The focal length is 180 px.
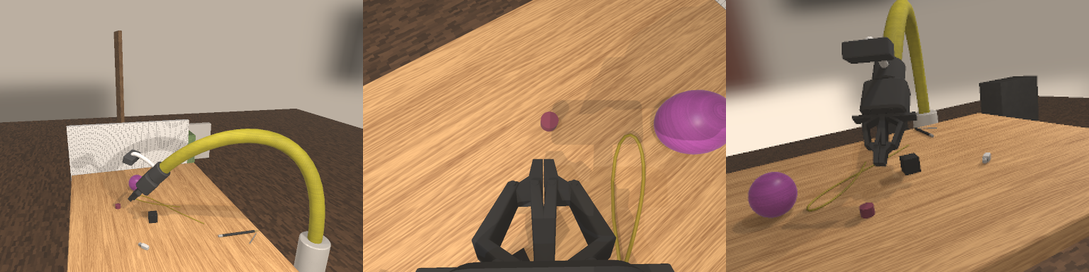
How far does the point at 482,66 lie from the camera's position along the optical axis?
0.744 ft

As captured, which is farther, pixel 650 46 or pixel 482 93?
pixel 650 46

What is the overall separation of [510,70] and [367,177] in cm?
19.7

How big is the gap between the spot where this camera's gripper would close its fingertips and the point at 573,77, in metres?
0.136

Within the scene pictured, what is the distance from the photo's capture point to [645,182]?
0.653ft

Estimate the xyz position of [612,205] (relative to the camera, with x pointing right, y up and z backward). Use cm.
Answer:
(7.3, -7.5, -19.1)

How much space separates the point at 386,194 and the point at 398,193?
0.037ft

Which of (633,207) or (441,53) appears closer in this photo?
(633,207)

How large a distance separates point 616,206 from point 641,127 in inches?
3.93

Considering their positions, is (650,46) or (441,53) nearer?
(441,53)

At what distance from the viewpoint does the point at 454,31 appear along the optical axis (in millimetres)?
1110

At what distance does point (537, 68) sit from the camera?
0.756ft

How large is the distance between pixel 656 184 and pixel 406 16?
1576mm

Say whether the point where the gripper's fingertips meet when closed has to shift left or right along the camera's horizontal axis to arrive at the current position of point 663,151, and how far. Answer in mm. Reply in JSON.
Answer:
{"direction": "right", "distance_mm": 142}

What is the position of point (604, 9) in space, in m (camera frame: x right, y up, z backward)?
(0.088, 0.185, -0.260)

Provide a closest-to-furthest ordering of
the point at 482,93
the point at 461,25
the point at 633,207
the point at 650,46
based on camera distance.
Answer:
the point at 633,207 < the point at 482,93 < the point at 650,46 < the point at 461,25

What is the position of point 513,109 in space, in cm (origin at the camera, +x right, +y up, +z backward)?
(-3.7, 3.3, -21.5)

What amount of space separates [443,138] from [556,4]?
0.240 meters

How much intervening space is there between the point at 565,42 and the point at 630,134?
149mm

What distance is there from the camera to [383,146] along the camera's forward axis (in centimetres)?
19.6

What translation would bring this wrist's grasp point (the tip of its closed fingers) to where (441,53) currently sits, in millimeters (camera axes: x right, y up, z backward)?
(-131, 132, -79)

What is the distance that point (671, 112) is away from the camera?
174mm

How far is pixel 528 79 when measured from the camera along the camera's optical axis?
0.226 m

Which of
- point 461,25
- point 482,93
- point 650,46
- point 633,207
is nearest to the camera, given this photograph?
point 633,207

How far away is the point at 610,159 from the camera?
206 millimetres

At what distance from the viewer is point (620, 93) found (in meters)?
0.228

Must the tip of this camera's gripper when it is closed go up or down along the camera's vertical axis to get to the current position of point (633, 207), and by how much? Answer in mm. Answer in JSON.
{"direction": "down", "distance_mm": 54}
